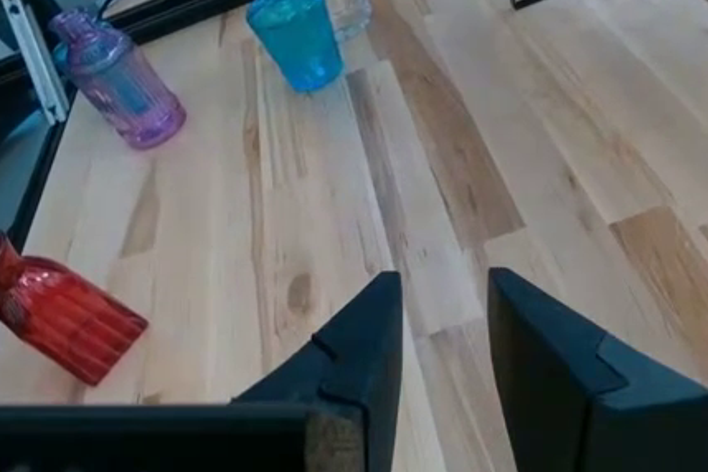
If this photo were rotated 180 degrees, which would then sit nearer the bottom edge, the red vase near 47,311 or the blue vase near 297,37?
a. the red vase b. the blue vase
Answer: b
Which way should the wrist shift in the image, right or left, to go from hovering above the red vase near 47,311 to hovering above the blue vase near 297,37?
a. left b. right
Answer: b
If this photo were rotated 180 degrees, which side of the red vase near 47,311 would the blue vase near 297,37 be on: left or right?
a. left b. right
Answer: a
